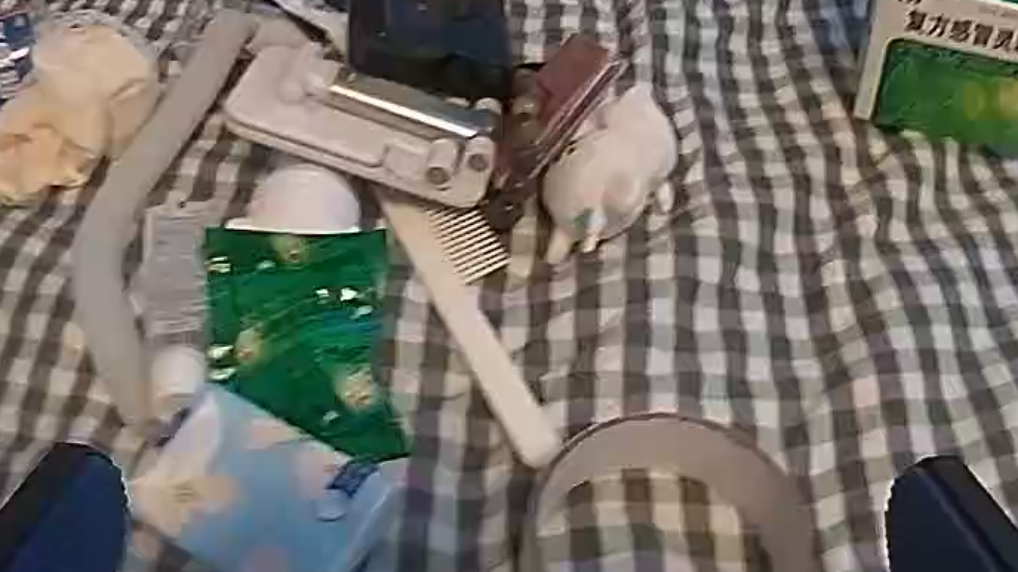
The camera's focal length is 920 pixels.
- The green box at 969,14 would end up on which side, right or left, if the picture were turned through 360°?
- Right
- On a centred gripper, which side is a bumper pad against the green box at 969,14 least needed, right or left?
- Left
